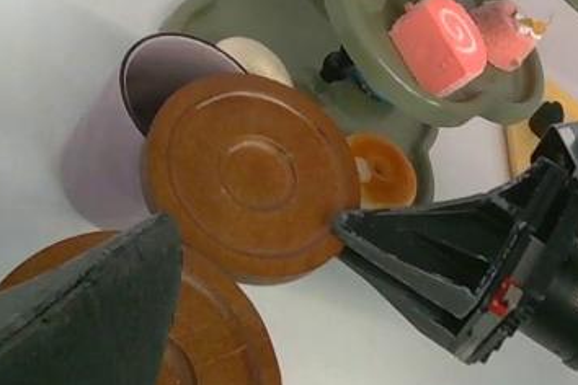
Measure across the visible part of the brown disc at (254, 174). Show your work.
Real size ≈ 9.6 cm
Endpoints: (161, 112), (330, 226)
Apparent size = √((330 - 161)² + (226 - 112)²) = 204 px
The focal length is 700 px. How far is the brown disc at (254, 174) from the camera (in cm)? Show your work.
Depth = focal length × real size / apparent size = 700 × 9.6 / 204 = 32.9 cm
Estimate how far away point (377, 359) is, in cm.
47.1
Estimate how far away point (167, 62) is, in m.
0.373
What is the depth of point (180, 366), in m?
0.245
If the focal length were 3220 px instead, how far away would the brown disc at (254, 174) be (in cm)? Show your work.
Depth = focal length × real size / apparent size = 3220 × 9.6 / 204 = 151.5 cm
